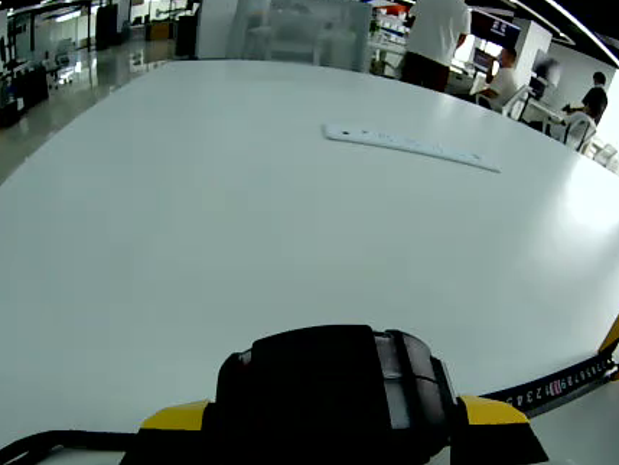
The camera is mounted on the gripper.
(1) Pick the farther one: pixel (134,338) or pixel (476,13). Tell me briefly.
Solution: Pixel (476,13), by depth.
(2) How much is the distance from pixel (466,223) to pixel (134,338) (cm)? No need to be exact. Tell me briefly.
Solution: 30 cm
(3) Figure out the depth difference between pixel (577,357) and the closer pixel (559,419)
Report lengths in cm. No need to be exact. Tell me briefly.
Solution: by 4 cm
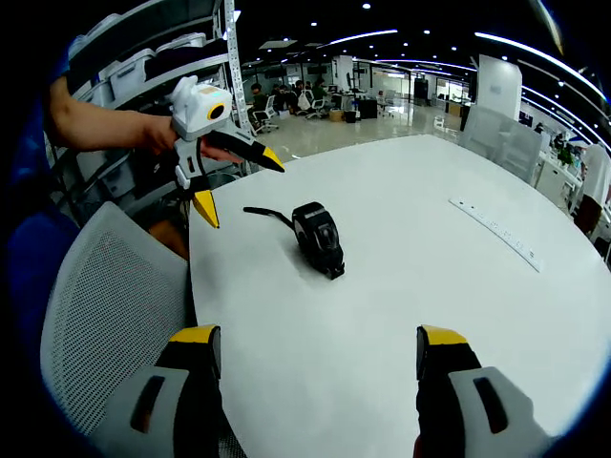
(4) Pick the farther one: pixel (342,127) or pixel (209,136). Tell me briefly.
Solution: Pixel (342,127), by depth.
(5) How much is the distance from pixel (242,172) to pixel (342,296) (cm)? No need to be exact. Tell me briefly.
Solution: 153 cm
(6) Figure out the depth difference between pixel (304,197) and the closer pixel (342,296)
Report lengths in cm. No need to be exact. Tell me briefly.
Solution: by 19 cm
